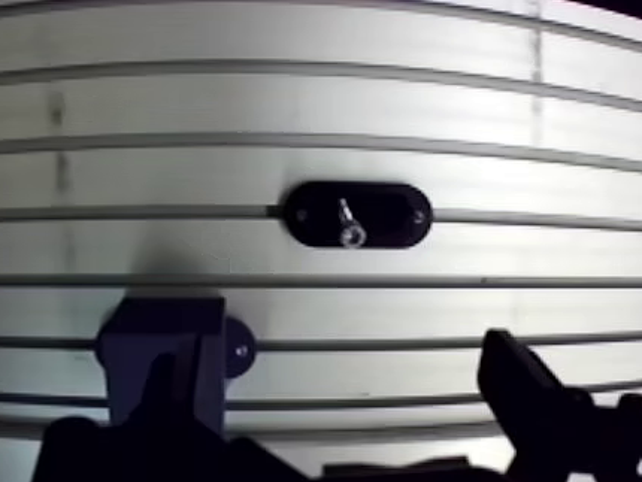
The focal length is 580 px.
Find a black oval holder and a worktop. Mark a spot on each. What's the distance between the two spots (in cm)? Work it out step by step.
Black oval holder: pixel (399, 215), depth ≈ 38.2 cm
Worktop: pixel (600, 176), depth ≈ 38.6 cm
Difference across the image ≈ 18.1 cm
Depth difference = 38.6 − 38.2 = 0.4 cm
Distance = √(difference across the image² + depth difference²) = √(18.1² + 0.4²) = 18.1 cm
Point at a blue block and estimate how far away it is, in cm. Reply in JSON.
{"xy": [147, 324], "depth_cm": 36.0}
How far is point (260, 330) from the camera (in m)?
0.420
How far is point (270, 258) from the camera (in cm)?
40.4
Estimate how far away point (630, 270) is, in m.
0.408
